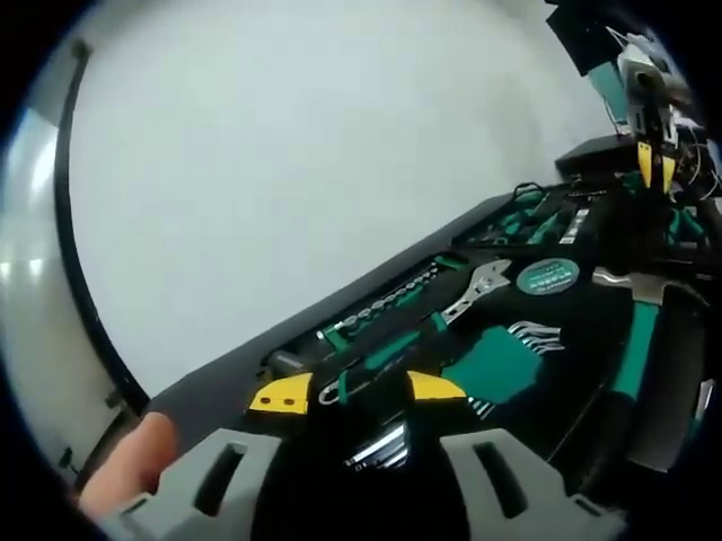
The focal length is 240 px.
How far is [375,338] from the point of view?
0.187 meters

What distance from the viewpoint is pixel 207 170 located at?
0.395 metres

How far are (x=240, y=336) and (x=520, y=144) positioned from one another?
4.116ft

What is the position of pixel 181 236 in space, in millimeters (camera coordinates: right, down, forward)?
(-384, -72, 386)

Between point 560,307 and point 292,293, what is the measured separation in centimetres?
47.2

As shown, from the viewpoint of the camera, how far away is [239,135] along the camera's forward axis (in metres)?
0.414

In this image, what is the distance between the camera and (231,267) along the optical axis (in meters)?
0.438

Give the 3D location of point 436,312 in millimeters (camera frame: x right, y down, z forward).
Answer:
(57, 34, 186)

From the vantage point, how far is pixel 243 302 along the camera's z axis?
0.451m

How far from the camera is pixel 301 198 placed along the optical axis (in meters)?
0.485

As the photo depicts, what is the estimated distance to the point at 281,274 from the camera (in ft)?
1.579

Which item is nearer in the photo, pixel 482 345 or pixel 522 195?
pixel 482 345

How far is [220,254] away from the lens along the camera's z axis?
42.6cm

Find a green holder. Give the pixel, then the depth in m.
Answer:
[508,352], 0.108 m

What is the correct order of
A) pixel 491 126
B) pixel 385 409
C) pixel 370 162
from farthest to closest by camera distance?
pixel 491 126 > pixel 370 162 > pixel 385 409

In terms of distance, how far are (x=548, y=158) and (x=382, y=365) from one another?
1444mm

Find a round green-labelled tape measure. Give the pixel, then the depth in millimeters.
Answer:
(546, 277), 142 millimeters

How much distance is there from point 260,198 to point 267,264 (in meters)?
0.139

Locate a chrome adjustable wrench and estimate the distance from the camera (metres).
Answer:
(474, 290), 0.186 metres

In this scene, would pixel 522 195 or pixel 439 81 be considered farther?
pixel 439 81
